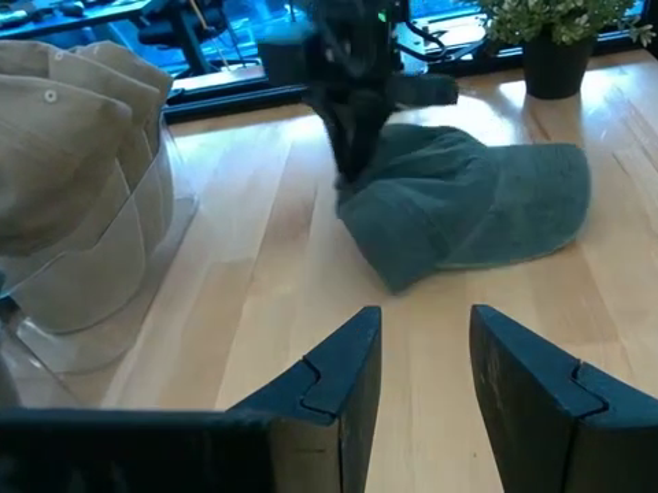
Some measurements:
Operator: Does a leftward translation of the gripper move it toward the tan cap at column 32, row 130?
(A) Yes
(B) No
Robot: A
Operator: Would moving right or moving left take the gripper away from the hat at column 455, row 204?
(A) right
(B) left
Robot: B
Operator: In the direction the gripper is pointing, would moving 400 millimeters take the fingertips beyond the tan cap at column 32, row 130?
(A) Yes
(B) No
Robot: A
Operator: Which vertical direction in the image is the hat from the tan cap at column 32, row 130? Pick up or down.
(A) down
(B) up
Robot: A
